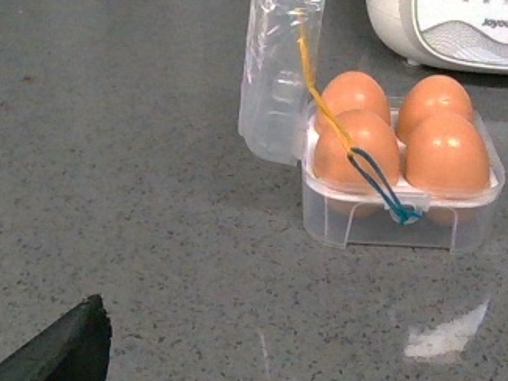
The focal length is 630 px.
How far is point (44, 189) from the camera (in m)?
0.345
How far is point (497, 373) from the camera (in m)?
0.248
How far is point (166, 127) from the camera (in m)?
0.414
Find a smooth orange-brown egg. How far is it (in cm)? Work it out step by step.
Location: (435, 94)
Endpoints: (398, 116), (467, 93)
Size in the image = sqrt((467 - 398)^2 + (116 - 93)^2) = 73 px
Real size: about 3.8 cm
Distance = focal length * real size / size in the image = 630 * 3.8 / 73 = 32.8 cm
